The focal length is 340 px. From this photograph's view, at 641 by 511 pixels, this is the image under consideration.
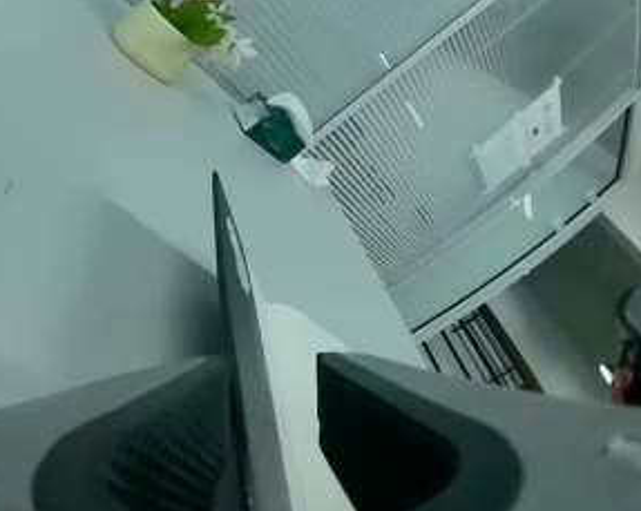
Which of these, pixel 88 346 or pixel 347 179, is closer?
pixel 88 346

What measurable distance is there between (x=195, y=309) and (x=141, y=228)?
0.075 m

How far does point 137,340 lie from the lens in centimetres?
18.4

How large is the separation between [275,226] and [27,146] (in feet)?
1.113

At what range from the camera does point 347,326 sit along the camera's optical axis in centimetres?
48.1

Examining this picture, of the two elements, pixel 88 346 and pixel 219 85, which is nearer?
pixel 88 346

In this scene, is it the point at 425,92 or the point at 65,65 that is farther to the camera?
the point at 425,92

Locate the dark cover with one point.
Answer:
[235, 297]

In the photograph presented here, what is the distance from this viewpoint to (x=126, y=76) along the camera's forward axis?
0.334m

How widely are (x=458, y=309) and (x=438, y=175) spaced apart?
4.746 feet

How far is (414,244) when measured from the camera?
1597mm

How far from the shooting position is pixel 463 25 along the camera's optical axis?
0.814 meters

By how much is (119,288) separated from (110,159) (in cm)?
12.5

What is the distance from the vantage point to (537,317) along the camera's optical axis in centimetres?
431.7

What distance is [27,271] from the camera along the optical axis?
139 millimetres

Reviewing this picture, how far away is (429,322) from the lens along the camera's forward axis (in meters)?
2.480

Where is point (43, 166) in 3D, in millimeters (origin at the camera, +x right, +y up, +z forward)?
(-186, 53, 175)

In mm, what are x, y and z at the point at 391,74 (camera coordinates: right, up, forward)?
(217, 498, 861)
